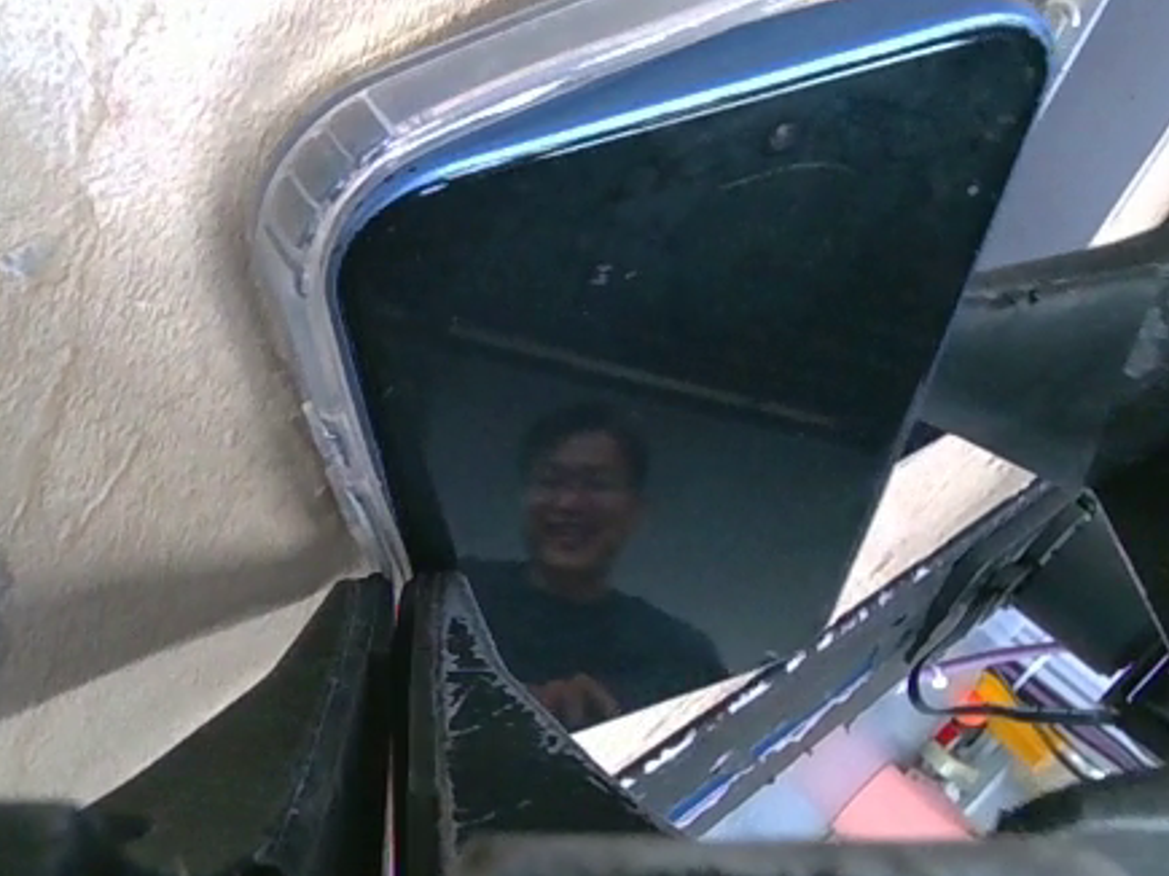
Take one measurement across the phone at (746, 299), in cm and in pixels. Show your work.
True span: about 7.7 cm
Endpoints: (326, 454), (994, 208)
Span in pixels = sqrt((994 - 326)^2 + (454 - 208)^2) = 712 px
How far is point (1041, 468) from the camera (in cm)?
19.7
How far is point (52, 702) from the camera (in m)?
0.129
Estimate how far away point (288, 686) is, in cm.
10.1
